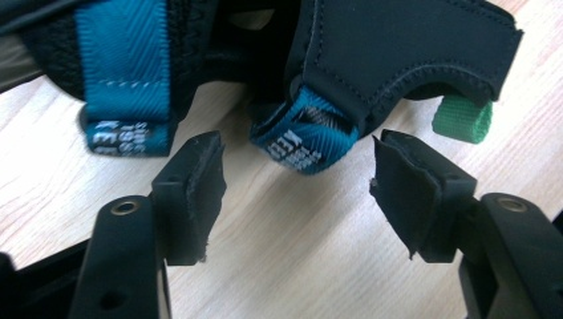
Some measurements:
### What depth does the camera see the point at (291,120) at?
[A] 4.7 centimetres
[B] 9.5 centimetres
B

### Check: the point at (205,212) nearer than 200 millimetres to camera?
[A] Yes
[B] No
A

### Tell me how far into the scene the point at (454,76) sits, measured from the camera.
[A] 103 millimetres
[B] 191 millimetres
A

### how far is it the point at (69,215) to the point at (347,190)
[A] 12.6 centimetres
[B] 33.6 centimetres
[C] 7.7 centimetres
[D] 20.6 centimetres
A

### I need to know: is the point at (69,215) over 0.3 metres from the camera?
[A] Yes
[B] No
B

